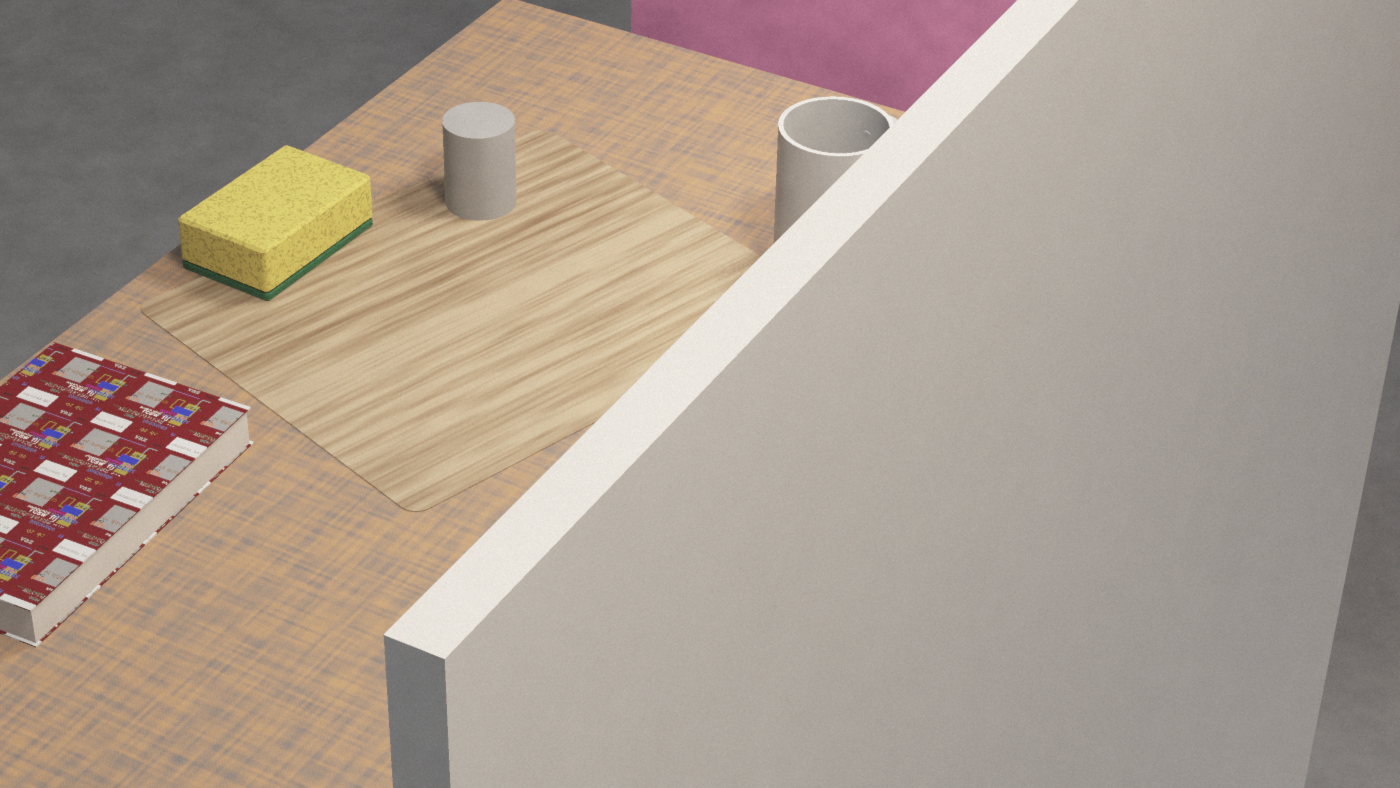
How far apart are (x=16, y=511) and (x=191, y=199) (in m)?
1.560

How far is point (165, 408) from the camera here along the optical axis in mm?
1646

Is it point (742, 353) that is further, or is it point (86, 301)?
point (86, 301)

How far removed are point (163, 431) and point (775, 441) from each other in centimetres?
76.0

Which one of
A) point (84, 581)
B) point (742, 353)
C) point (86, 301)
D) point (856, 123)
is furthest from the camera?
point (86, 301)

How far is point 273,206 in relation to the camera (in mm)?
1800

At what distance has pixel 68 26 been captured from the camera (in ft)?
11.154

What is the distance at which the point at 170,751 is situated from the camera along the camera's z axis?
1.451 meters

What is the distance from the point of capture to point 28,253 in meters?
2.998

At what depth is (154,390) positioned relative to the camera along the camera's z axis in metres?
1.660

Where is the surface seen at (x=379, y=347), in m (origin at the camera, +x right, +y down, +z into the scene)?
(-0.197, -0.029, 1.744)

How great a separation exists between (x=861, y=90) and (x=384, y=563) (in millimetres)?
819

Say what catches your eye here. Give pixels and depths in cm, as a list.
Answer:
- cylinder (479,160): 183.6 cm
- book (95,476): 159.2 cm

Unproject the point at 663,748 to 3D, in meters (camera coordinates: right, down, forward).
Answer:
(-0.012, 0.117, 0.938)

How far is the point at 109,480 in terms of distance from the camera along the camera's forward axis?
1.590m

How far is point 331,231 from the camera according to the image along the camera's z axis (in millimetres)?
1815

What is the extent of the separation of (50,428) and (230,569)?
0.149 meters
